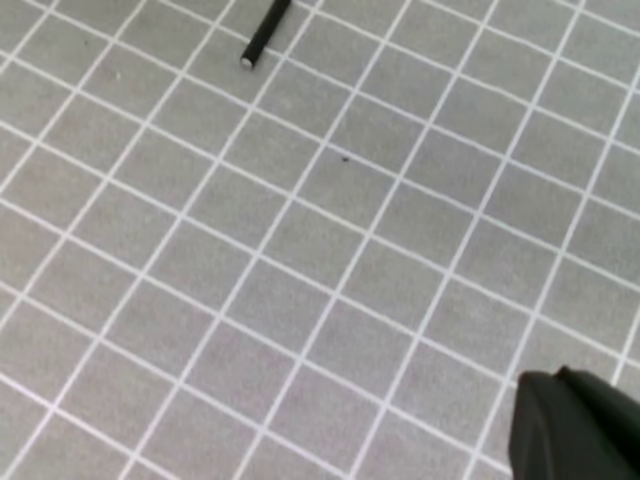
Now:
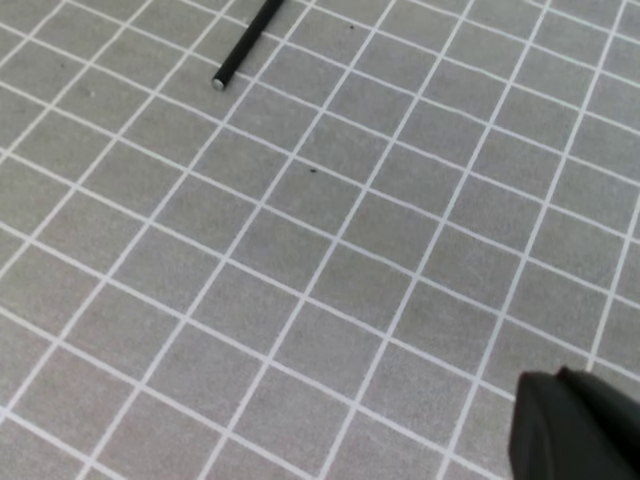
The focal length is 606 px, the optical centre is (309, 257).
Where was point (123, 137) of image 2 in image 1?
[152, 124]
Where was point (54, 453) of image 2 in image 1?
[101, 448]
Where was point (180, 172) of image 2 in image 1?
[210, 162]
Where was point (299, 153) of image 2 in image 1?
[331, 140]
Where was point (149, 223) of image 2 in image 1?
[181, 217]
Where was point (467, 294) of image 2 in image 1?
[499, 292]
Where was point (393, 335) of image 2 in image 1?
[424, 334]
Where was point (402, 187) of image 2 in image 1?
[437, 176]
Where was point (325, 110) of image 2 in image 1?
[358, 91]
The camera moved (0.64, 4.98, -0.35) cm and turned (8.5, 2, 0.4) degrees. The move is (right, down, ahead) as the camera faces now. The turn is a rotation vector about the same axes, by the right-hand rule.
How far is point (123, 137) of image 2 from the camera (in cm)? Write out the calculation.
Same point in image 1: (152, 124)
Lens distortion: small
With the camera's turn undone = (152, 124) rotated by (-8.5, -2, -0.4) degrees = (132, 216)
Disparity in y = 216 - 137 = 79 px
Pixels from centre = 216 - 257 = -41 px
Depth = (focal length * move down - pixels from centre * move ahead) / disparity = (606 * 4.98 - (-41) * (-0.35)) / 79 = (3017.88 - 14.35) / 79 = 3003.53 / 79 = 38.0 cm
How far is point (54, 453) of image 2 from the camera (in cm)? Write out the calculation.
Same point in image 1: (101, 448)
Lens distortion: small
With the camera's turn undone = (101, 448) rotated by (-8.5, -2, -0.4) degrees = (65, 558)
Disparity in y = 558 - 453 = 105 px
Pixels from centre = 558 - 257 = 301 px
Depth = (focal length * move down - pixels from centre * move ahead) / disparity = (606 * 4.98 - 301 * (-0.35)) / 105 = (3017.88 - (-105.35)) / 105 = 3123.23 / 105 = 29.7 cm
